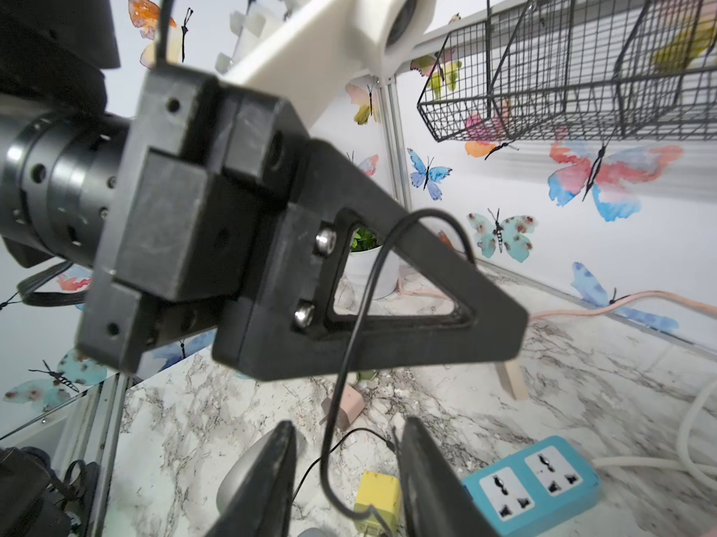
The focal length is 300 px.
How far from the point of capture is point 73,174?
7.8cm

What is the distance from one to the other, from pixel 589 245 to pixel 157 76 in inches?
22.58

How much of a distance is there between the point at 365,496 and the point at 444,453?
10.3 centimetres

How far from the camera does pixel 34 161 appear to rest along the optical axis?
0.254 ft

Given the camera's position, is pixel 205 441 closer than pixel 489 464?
No

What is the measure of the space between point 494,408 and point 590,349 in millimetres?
160

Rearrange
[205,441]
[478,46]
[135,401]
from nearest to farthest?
[205,441] → [478,46] → [135,401]

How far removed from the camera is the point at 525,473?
292 millimetres

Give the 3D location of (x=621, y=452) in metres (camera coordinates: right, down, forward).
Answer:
(0.263, 0.172, 0.319)

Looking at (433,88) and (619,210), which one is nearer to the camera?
(619,210)

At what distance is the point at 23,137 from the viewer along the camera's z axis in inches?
3.05

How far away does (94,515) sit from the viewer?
1.194ft

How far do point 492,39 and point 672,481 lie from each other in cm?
52.6

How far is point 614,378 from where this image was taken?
0.383 m

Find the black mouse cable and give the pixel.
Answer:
(369, 430)

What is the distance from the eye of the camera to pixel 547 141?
18.57 inches

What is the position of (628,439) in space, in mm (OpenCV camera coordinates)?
(276, 164, 327)

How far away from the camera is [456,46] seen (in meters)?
0.511
